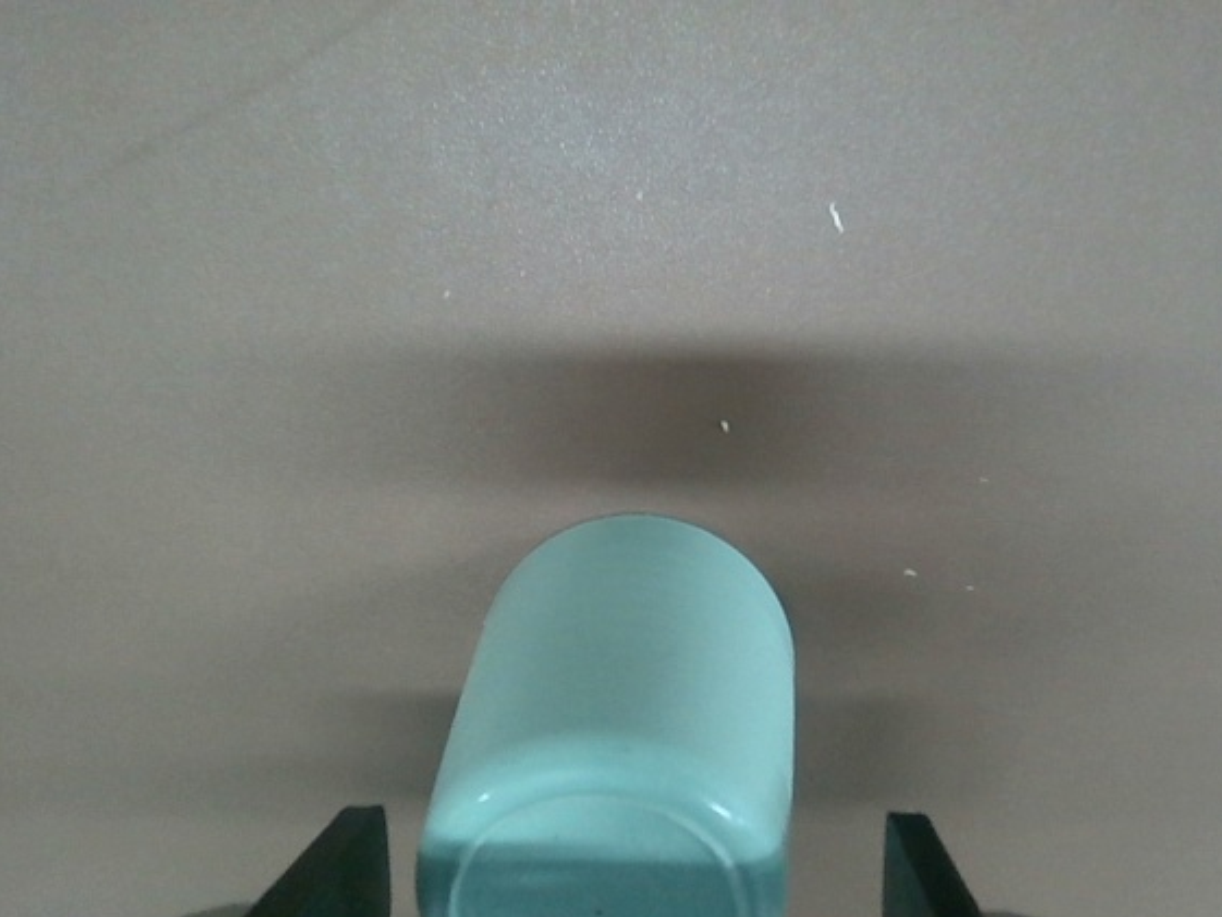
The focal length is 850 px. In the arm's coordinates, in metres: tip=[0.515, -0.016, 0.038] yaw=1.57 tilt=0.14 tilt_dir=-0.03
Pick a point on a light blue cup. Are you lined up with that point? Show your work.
Light blue cup: at (604, 844)
Where the gripper would land: (644, 832)
Gap right in the image ≈ -0.003 m
Gap up in the image ≈ 0.025 m
Image right, in the arm's axes = (cos(yaw), sin(yaw)) = (cos(1.57), sin(1.57)) = (0.001, 1.000)
Image up, in the arm's axes = (-sin(yaw), cos(yaw)) = (-1.000, 0.001)
Move = gap right × image right + gap up × image up = -0.003 × (0.001, 1.000) + 0.025 × (-1.000, 0.001) = (-0.025, -0.003) m
Target = tip + move = (0.515, -0.016) + (-0.025, -0.003) = (0.490, -0.019) m
Length of the move = √((-0.025)² + (-0.003)²) = 0.025 m
Lined up (within 0.02 m)? 0.025 ≥ 0.02, so no
